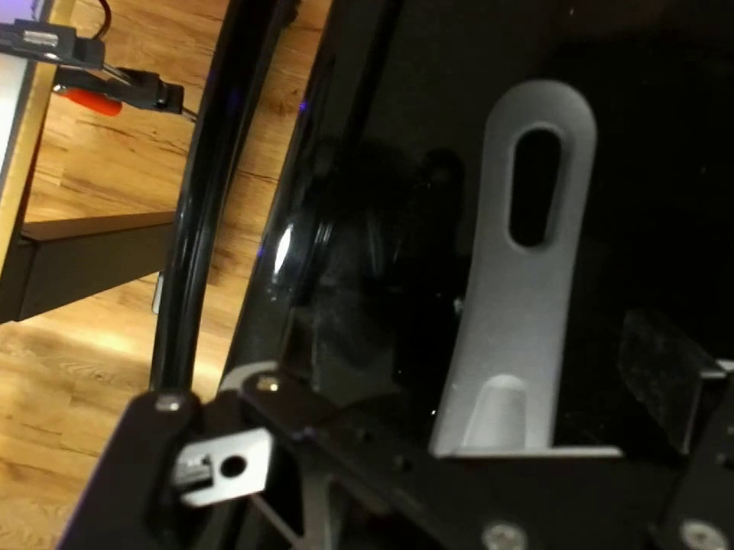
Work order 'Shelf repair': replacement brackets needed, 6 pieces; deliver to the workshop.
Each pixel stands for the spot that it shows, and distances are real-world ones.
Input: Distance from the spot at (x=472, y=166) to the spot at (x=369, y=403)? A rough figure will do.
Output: 12 cm
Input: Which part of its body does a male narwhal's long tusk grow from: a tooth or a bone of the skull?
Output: A tooth
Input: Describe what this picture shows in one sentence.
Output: A grey handle with an elongated hole lies against a glossy black surface, with dark gripper parts in the foreground and a wood-look floor to the left.
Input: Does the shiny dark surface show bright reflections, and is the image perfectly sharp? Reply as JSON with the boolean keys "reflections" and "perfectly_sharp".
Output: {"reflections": true, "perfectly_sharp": false}
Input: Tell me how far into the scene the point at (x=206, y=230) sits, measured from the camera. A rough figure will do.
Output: 33 cm
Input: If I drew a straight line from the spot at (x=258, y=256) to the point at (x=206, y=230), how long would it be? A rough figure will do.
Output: 9 cm
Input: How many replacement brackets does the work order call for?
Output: The work order calls for 6 pieces.
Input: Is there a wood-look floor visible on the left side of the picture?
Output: Yes, there is.
